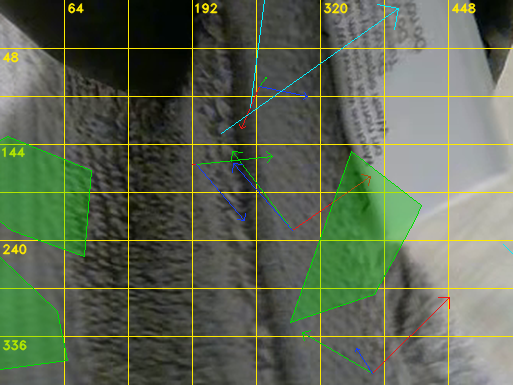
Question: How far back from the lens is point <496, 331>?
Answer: Approximately 22.6 inches.

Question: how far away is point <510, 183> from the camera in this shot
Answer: Around 21.8 inches.

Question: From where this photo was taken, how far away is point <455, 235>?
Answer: That's 22.8 inches.

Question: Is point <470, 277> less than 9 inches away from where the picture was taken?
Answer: no

